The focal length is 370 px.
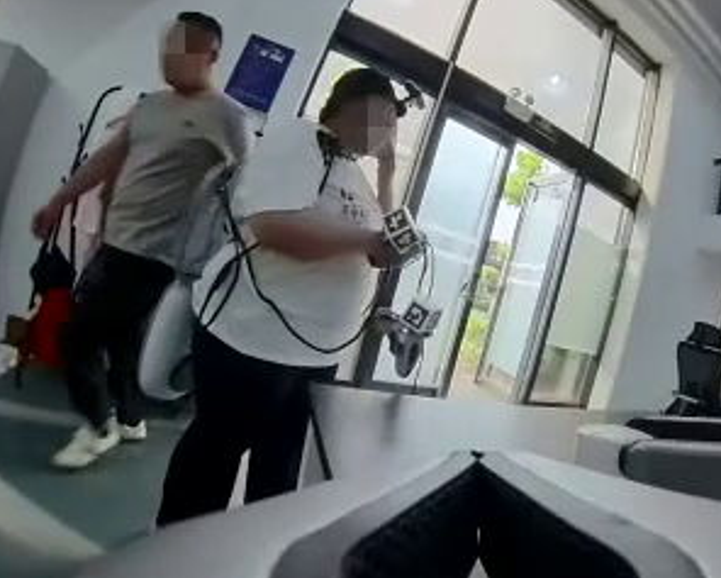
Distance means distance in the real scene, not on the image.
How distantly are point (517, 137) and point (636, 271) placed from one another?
1960mm

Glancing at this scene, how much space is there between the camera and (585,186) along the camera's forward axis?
3.106 meters

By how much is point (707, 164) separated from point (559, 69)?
8.215 ft

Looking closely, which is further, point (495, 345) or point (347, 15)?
point (495, 345)

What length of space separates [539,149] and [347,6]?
2009 mm

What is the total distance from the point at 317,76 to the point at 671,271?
4074mm

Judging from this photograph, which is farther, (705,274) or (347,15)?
(705,274)

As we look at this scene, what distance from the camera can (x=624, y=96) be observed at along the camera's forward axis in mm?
3126

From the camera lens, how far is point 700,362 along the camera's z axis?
76.92 inches

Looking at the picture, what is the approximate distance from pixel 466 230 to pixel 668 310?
272.2cm

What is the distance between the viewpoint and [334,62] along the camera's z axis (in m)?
2.490

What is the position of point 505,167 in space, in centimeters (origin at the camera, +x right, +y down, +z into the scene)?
(119.8, -106.2, 287.0)

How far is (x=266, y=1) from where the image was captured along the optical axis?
2.039 m

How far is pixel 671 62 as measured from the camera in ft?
9.573

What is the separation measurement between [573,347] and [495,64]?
113.81 inches

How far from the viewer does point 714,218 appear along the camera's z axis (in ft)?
10.189

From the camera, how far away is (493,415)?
32.39 inches

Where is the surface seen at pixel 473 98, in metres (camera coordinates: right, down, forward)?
(0.849, -1.568, 2.683)

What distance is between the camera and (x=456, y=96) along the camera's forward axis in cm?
265.2

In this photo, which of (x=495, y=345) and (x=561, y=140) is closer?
(x=561, y=140)

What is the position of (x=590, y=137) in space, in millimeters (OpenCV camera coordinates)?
(2219, -1550, 2992)
